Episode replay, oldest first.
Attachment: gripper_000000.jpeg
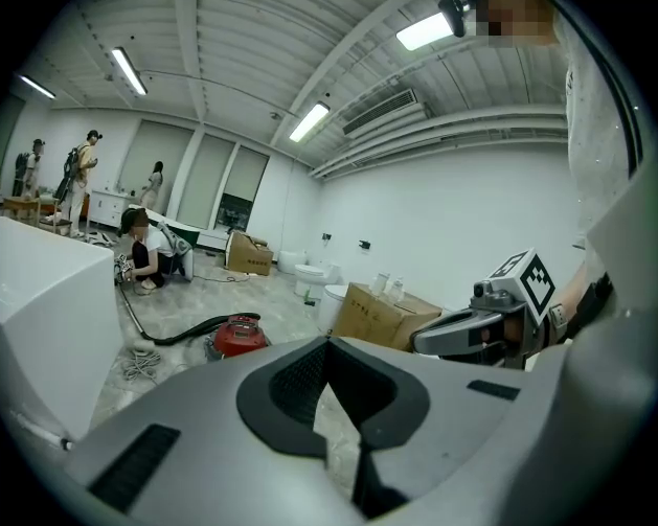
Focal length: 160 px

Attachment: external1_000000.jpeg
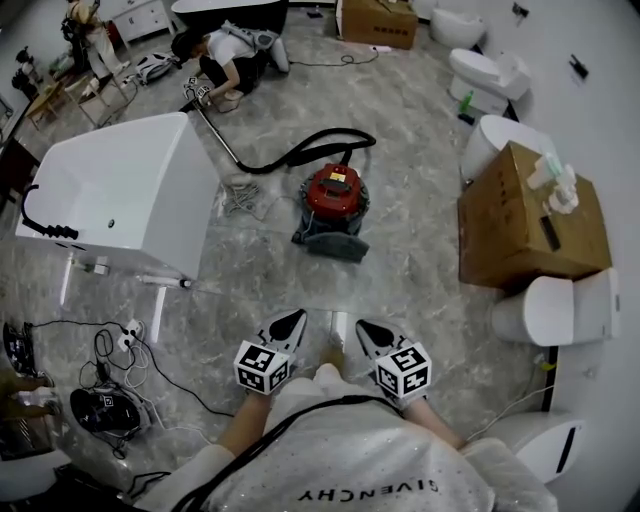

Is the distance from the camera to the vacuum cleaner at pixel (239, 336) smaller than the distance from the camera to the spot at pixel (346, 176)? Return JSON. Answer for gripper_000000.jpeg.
{"answer": true}
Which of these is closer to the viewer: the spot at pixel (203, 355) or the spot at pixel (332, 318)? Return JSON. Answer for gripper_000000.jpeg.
{"answer": "spot at pixel (203, 355)"}
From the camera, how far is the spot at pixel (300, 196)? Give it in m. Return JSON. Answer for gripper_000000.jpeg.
{"answer_m": 3.80}
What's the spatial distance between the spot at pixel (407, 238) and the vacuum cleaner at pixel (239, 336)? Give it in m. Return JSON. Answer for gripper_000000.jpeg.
{"answer_m": 1.93}
